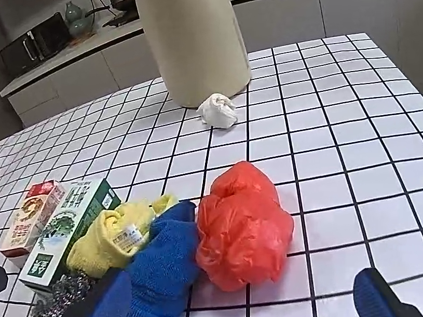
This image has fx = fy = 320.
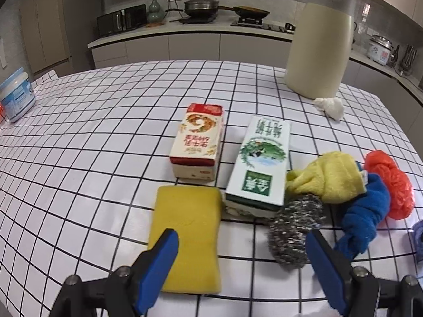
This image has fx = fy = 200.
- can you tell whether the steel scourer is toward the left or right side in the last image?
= right
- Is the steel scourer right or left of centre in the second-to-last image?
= left
